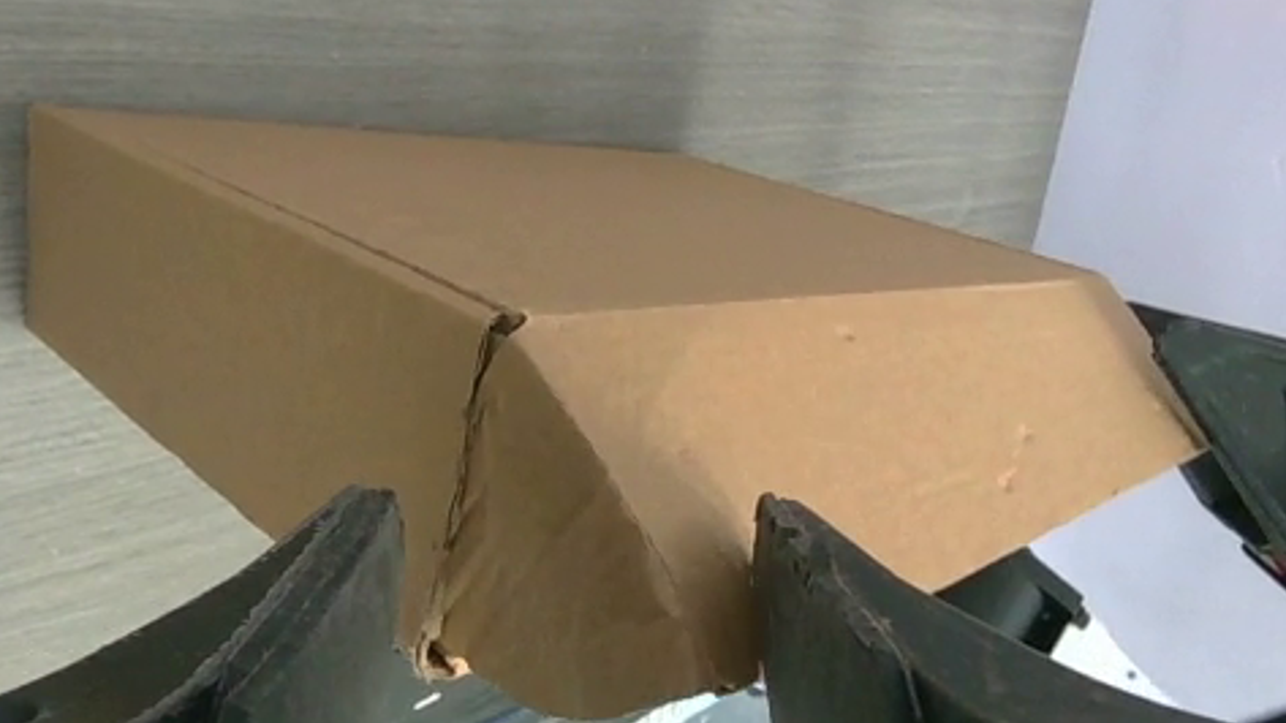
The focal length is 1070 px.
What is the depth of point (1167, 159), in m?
0.748
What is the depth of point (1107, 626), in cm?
84.1
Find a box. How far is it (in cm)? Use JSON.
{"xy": [585, 349], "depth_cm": 15.8}
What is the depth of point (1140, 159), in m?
0.761
